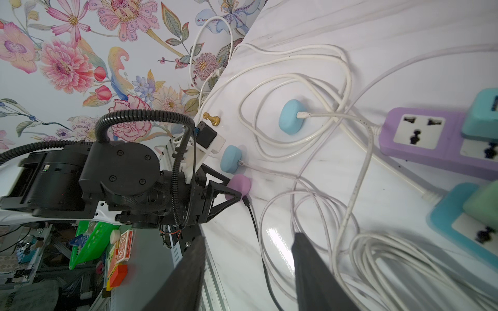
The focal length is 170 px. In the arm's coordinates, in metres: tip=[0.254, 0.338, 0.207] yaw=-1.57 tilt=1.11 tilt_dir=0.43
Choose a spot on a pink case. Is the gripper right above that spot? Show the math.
Pink case: at (239, 183)
Where the gripper would land: (337, 248)
Offset right in the image ≈ -0.155 m
Offset up in the image ≈ 0.107 m
Image right, in the arm's axes = (cos(yaw), sin(yaw)) = (cos(-1.57), sin(-1.57)) = (0.001, -1.000)
Image up, in the arm's axes = (-sin(yaw), cos(yaw)) = (1.000, 0.001)
Move = offset right · image right + offset up · image up = -0.155 · (0.001, -1.000) + 0.107 · (1.000, 0.001) = (0.107, 0.155) m
New position = tip + move = (0.254, 0.338) + (0.107, 0.155) = (0.361, 0.493) m
Distance to move = √(0.107² + 0.155²) = 0.188 m
Lined up (within 0.02 m)? 0.188 ≥ 0.02, so no
